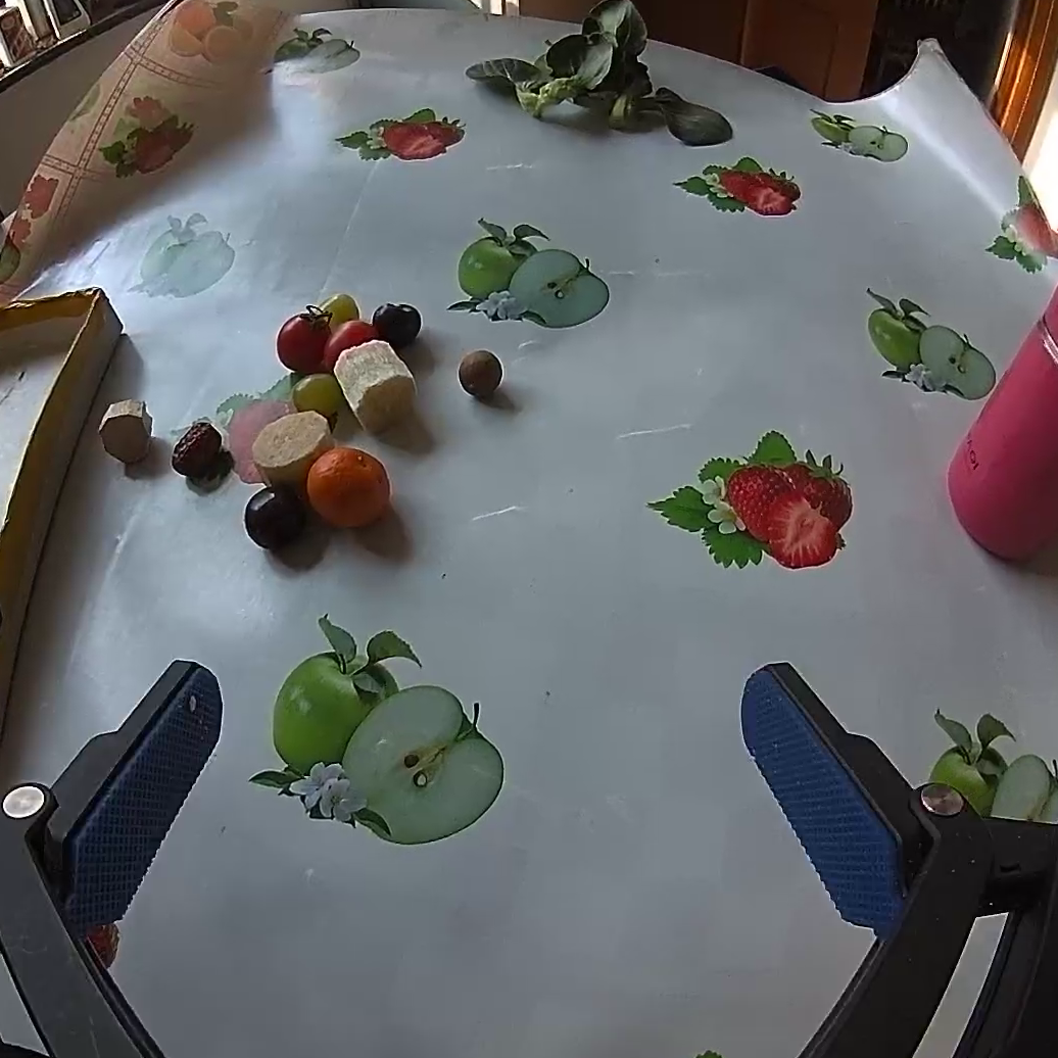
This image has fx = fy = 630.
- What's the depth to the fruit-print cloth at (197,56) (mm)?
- Around 468 mm
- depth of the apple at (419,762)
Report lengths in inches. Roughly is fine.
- Around 8 in
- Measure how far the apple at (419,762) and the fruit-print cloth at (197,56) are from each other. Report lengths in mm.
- Around 635 mm
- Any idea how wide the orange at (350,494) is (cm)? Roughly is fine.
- Around 4 cm
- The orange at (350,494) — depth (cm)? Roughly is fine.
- Around 26 cm
